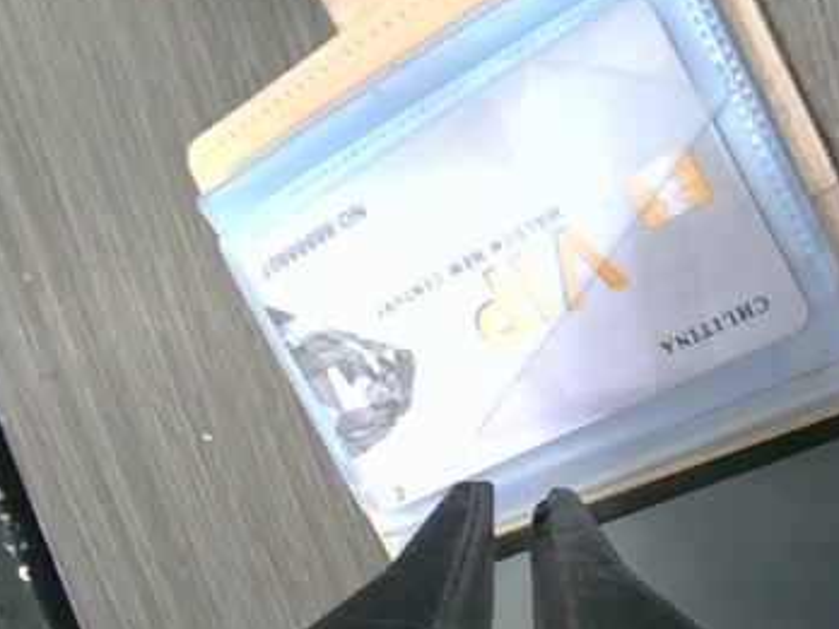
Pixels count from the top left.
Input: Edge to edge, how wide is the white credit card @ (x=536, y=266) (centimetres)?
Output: Just about 5.4 cm.
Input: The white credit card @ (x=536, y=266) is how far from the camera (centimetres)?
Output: The white credit card @ (x=536, y=266) sits about 16.5 cm away.
